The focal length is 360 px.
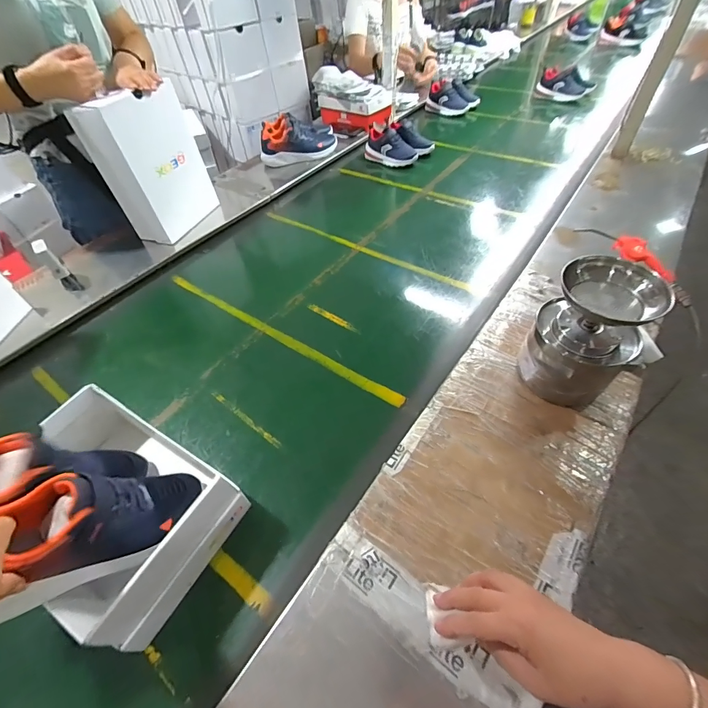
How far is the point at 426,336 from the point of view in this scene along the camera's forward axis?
2.492ft

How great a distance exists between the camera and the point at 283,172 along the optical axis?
51.60 inches

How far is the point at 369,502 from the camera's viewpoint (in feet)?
1.642

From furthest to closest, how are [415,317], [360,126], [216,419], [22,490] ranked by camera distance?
[360,126] → [415,317] → [216,419] → [22,490]

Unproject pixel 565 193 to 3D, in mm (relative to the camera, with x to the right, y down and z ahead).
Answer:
(650, -492, 1107)

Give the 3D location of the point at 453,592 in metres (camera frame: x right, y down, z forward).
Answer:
(0.097, 0.232, 0.351)

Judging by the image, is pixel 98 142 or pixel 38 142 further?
pixel 38 142

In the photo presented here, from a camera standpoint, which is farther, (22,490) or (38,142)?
(38,142)

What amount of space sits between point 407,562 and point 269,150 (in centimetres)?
131.3

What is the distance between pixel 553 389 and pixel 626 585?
91.9 centimetres

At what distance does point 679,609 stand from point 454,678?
1.060m

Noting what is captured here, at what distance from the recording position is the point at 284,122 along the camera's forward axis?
130.9cm

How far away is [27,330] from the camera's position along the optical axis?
82.2cm

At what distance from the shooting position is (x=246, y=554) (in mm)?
672

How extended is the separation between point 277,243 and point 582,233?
1381 millimetres

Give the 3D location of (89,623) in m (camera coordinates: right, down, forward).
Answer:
(-0.277, 0.283, 0.379)

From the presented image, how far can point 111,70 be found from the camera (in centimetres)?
87.8

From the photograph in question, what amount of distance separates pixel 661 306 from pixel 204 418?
27.80 inches

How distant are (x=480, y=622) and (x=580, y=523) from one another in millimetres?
252

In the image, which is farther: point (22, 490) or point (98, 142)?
point (98, 142)

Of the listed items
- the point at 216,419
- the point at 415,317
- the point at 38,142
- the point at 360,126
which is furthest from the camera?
the point at 360,126

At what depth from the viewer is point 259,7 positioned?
4.210 feet

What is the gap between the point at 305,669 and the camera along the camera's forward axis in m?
0.393
